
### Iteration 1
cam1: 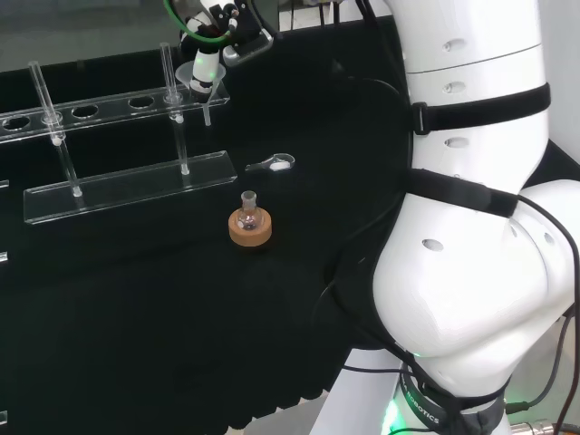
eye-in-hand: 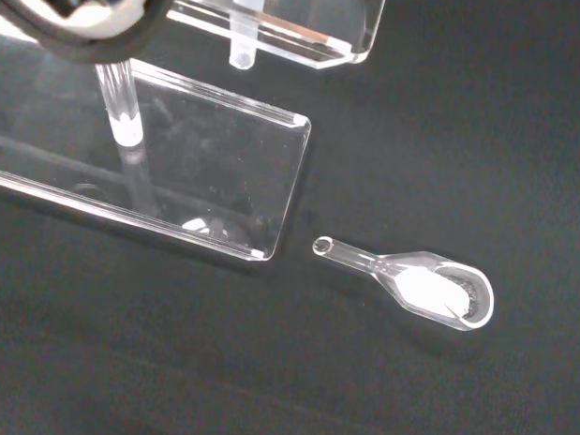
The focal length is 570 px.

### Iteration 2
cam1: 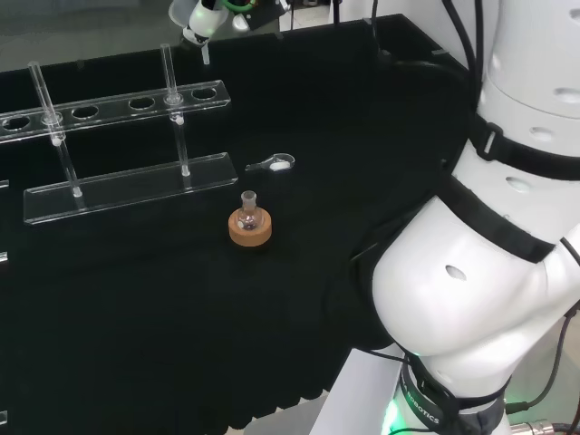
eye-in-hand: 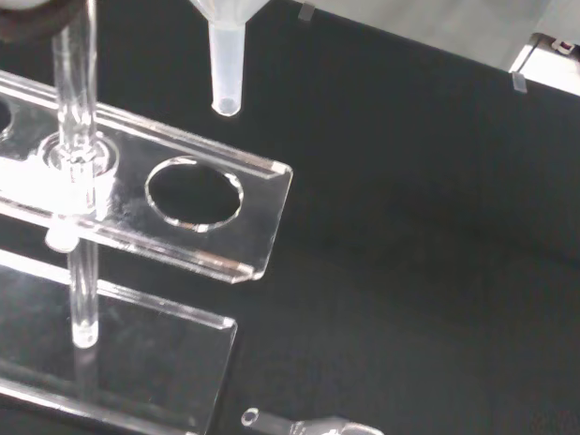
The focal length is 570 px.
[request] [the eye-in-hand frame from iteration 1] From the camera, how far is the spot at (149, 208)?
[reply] 32 centimeters.
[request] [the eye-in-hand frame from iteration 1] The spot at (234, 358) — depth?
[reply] 31 centimeters.
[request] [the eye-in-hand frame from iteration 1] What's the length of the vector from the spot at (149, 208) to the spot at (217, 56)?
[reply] 11 centimeters.
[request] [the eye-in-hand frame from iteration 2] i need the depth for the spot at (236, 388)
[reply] 41 centimeters.
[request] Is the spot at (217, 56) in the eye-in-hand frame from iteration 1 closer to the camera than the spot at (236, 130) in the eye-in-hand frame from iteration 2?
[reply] Yes.
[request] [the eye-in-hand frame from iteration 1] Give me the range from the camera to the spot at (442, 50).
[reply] 40 centimeters.
